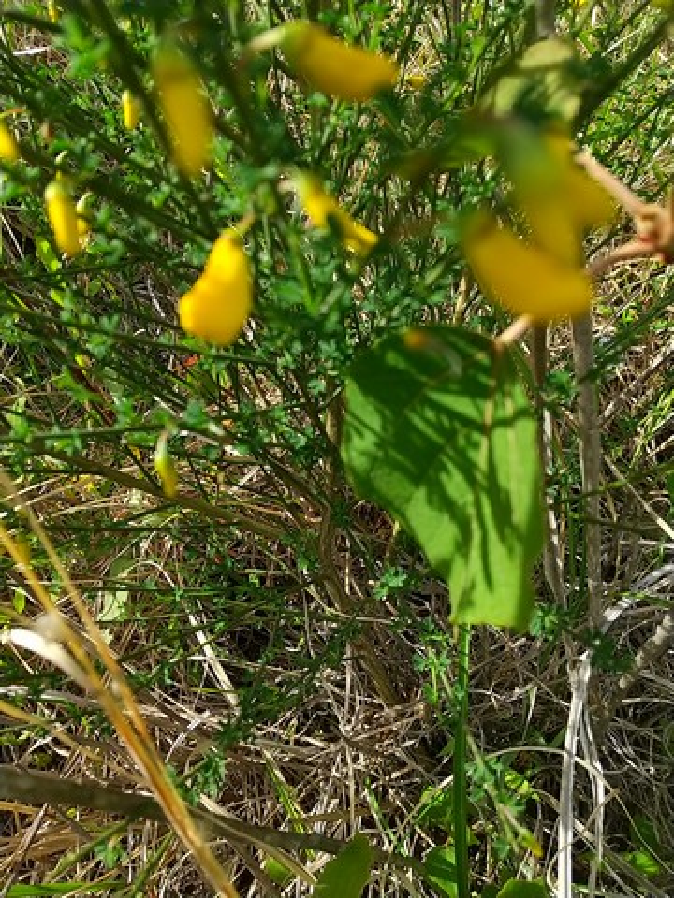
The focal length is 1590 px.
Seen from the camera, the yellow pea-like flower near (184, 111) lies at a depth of 25 cm.
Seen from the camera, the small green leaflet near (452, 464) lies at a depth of 28 cm.
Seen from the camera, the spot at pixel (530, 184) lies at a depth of 22 cm.
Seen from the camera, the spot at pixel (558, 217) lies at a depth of 23 cm.
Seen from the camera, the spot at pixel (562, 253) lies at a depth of 23 cm.
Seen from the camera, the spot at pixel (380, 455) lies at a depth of 28 cm.
